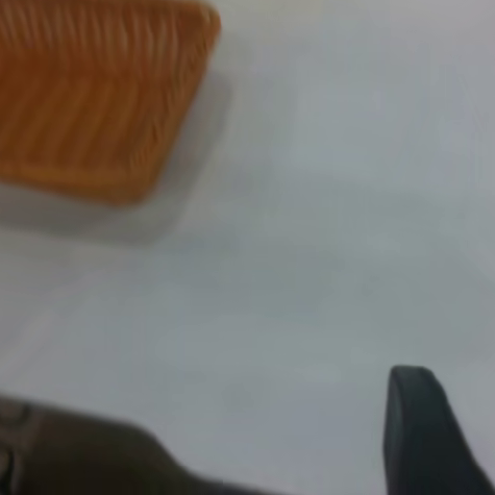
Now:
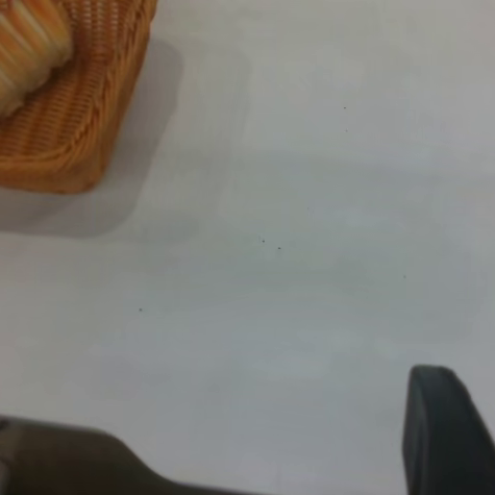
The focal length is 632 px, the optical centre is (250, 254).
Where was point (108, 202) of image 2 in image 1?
[154, 216]
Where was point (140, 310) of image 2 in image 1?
[174, 317]
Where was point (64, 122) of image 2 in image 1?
[120, 139]
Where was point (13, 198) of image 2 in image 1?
[68, 204]
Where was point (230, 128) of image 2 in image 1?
[272, 157]
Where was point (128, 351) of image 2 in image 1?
[161, 354]
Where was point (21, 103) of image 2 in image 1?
[83, 119]
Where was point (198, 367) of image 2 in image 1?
[224, 375]
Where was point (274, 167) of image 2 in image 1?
[310, 196]
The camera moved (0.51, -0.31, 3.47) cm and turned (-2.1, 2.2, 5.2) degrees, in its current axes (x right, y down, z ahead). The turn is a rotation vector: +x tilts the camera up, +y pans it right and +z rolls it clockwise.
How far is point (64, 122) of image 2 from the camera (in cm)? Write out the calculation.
Same point in image 1: (120, 139)
Lens distortion: small
With the camera's turn undone = (120, 139) rotated by (2.1, -2.2, -5.2) degrees = (82, 127)
Disparity in x = 82 - 64 = 18 px
Pixels from centre = 82 - 250 = -168 px
Depth = (focal length * move right - pixels from centre * move ahead) / disparity = (632 * 0.51 - (-168) * 3.47) / 18 = (322.32 - (-582.96)) / 18 = 905.28 / 18 = 50.3 cm
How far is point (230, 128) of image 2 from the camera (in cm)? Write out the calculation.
Same point in image 1: (272, 157)
Lens distortion: small
With the camera's turn undone = (272, 157) rotated by (2.1, -2.2, -5.2) degrees = (238, 133)
Disparity in x = 238 - 230 = 8 px, too small to triangulate
Depth by eye ≈ 51.1 cm
